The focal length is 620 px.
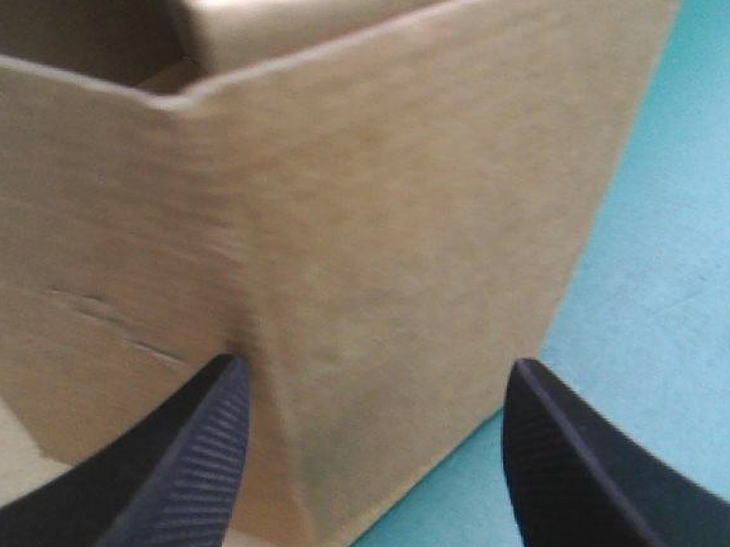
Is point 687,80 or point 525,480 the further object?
point 687,80

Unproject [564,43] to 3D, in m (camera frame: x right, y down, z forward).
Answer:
(0.041, -0.047, 0.126)

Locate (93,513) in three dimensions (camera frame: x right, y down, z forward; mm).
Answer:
(-29, 26, 70)

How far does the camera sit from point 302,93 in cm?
8.9

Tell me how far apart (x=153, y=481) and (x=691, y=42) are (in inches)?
14.08

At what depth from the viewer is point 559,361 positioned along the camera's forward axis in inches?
10.33

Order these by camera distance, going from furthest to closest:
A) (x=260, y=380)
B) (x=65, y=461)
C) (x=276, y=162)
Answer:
(x=65, y=461) > (x=260, y=380) > (x=276, y=162)

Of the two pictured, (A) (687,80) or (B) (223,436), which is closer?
(B) (223,436)

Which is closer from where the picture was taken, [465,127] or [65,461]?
[465,127]

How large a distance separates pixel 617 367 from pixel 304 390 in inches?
6.55

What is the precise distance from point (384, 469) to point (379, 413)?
0.126 feet

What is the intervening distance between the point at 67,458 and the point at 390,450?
0.457 feet

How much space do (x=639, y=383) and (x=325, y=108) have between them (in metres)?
0.210

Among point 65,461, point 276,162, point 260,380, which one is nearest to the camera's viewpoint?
point 276,162

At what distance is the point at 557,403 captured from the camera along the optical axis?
0.100 meters

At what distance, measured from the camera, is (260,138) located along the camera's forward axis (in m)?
0.089

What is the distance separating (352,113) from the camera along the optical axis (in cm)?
9.8

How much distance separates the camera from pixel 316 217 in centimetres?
10.7

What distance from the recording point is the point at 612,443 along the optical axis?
9.0 cm

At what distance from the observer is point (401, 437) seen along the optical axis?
0.653ft

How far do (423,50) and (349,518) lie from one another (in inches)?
6.55

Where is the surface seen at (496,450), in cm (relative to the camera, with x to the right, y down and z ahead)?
(5.1, 6.8, 24.8)

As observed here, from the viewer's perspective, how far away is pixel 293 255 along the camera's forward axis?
10.9cm
